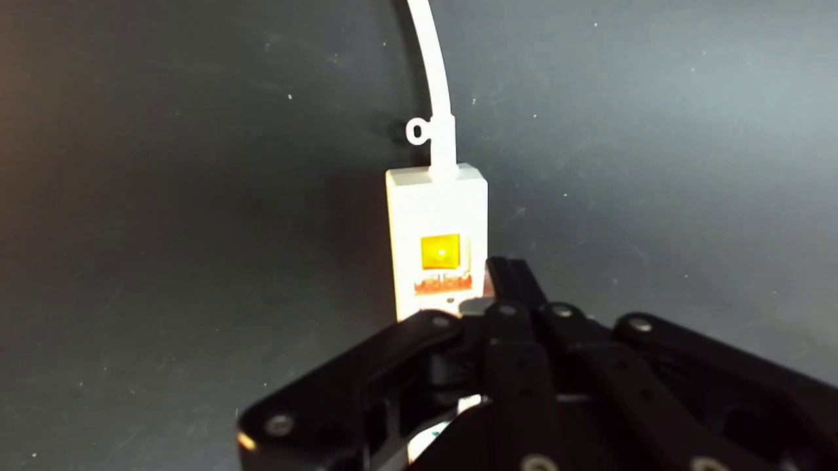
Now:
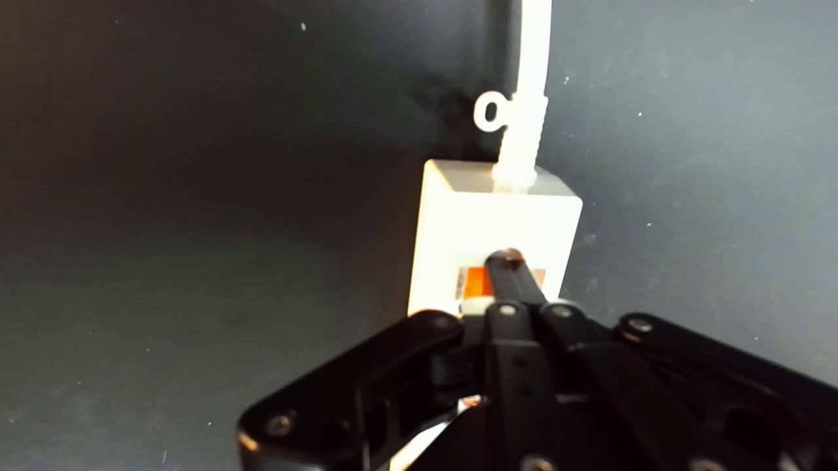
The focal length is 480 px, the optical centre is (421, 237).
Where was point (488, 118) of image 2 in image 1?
[416, 135]
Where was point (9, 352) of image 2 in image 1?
[128, 340]
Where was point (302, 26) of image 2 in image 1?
[289, 96]
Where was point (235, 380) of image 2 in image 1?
[279, 348]
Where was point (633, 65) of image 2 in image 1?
[520, 83]
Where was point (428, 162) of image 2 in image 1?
[387, 171]
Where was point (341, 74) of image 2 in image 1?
[319, 122]
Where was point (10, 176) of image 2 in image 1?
[122, 219]
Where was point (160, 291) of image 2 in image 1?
[220, 286]
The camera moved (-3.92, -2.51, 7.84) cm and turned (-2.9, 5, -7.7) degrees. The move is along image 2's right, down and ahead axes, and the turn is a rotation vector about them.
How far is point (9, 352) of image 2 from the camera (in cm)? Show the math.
In image 1: (128, 340)
Lens distortion: small
Without the rotation = (128, 340) rotated by (2.9, -5, 7.7) degrees = (59, 275)
Shift in y = 275 - 352 = -77 px
Pixels from centre = 275 - 237 = 38 px
Depth = (focal length * move down - pixels from centre * move ahead) / shift = (480 * (-2.51) - 38 * 7.84) / (-77) = (-1204.8 - 297.92) / (-77) = -1502.72 / (-77) = 19.5 cm
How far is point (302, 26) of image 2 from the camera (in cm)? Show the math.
In image 1: (289, 96)
Lens distortion: small
Without the rotation = (289, 96) rotated by (2.9, -5, 7.7) degrees = (263, 45)
Shift in x = 263 - 302 = -39 px
Pixels from centre = 263 - 421 = -158 px
Depth = (focal length * move right - pixels from centre * move ahead) / shift = (480 * (-3.92) - (-158) * 7.84) / (-39) = (-1881.6 - (-1238.72)) / (-39) = -642.88 / (-39) = 16.5 cm
